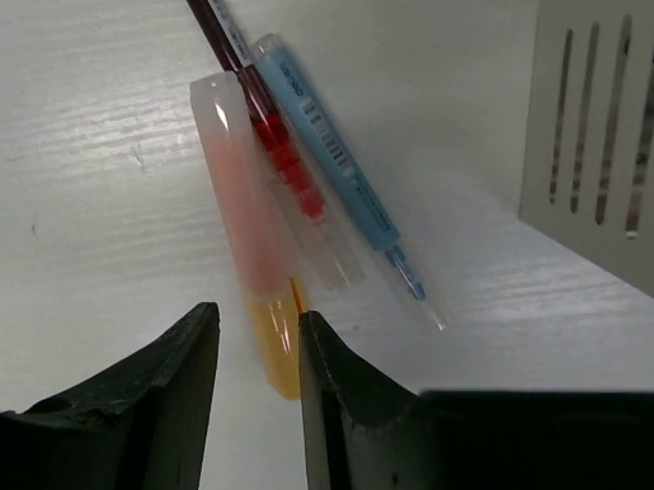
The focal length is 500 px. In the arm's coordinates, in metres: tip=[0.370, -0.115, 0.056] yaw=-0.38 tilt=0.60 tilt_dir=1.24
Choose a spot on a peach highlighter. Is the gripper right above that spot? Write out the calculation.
Peach highlighter: at (248, 231)
Where the gripper would land: (261, 286)
Gap right in the image: about -0.005 m
Gap up in the image: about 0.020 m
Image right, in the arm's axes = (cos(yaw), sin(yaw)) = (cos(-0.38), sin(-0.38)) = (0.929, -0.371)
Image up, in the arm's axes = (-sin(yaw), cos(yaw)) = (0.371, 0.929)
Move = gap right * image right + gap up * image up = -0.005 * (0.929, -0.371) + 0.020 * (0.371, 0.929) = (0.003, 0.020) m
Target = tip + move = (0.370, -0.115) + (0.003, 0.020) = (0.373, -0.095) m
Distance to move = sqrt(0.003^2 + 0.020^2) = 0.02022 m
Lined up (within 0.02 m)? 0.02022 >= 0.02, so no
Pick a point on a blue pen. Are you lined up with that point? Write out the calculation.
Blue pen: at (346, 182)
Where the gripper would land: (261, 286)
Gap right in the image: about 0.030 m
Gap up in the image: about 0.037 m
Image right, in the arm's axes = (cos(yaw), sin(yaw)) = (cos(-0.38), sin(-0.38)) = (0.929, -0.371)
Image up, in the arm's axes = (-sin(yaw), cos(yaw)) = (0.371, 0.929)
Move = gap right * image right + gap up * image up = 0.030 * (0.929, -0.371) + 0.037 * (0.371, 0.929) = (0.042, 0.023) m
Target = tip + move = (0.370, -0.115) + (0.042, 0.023) = (0.412, -0.092) m
Distance to move = sqrt(0.042^2 + 0.023^2) = 0.048 m
Lined up (within 0.02 m)? 0.048 >= 0.02, so no
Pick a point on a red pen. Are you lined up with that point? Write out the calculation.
Red pen: at (250, 94)
Where the gripper would land: (261, 286)
Gap right in the image: about -0.003 m
Gap up in the image: about 0.065 m
Image right, in the arm's axes = (cos(yaw), sin(yaw)) = (cos(-0.38), sin(-0.38)) = (0.929, -0.371)
Image up, in the arm's axes = (-sin(yaw), cos(yaw)) = (0.371, 0.929)
Move = gap right * image right + gap up * image up = -0.003 * (0.929, -0.371) + 0.065 * (0.371, 0.929) = (0.021, 0.061) m
Target = tip + move = (0.370, -0.115) + (0.021, 0.061) = (0.391, -0.054) m
Distance to move = sqrt(0.021^2 + 0.061^2) = 0.065 m
Lined up (within 0.02 m)? 0.065 >= 0.02, so no
